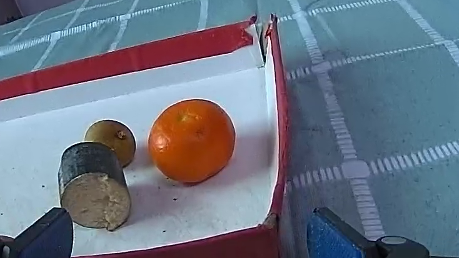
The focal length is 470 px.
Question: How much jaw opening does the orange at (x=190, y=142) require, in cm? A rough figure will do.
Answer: About 4 centimetres

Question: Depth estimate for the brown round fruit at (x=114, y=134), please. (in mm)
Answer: About 260 millimetres

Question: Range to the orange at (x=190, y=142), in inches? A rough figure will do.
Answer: About 9 inches

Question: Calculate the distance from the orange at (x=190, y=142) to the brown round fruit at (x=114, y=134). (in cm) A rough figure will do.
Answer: About 5 centimetres

